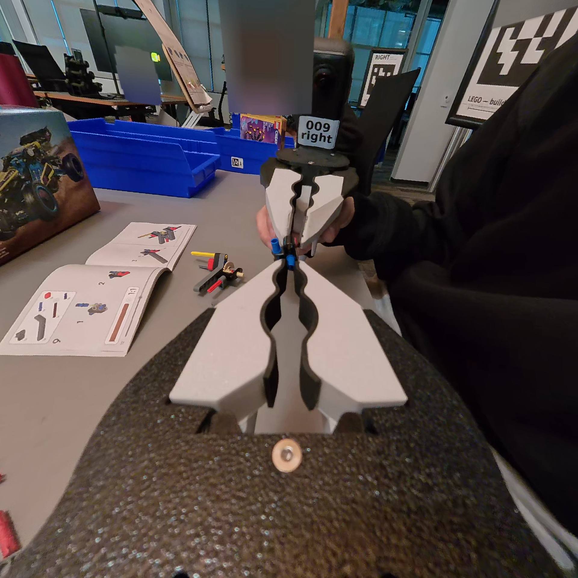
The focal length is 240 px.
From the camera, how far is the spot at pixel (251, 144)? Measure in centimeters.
74.5 cm

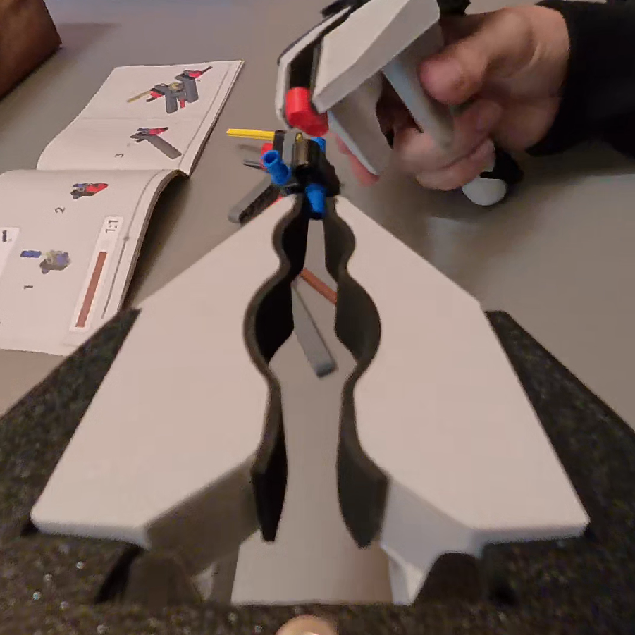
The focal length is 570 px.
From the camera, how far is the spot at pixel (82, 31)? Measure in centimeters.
48.0 cm

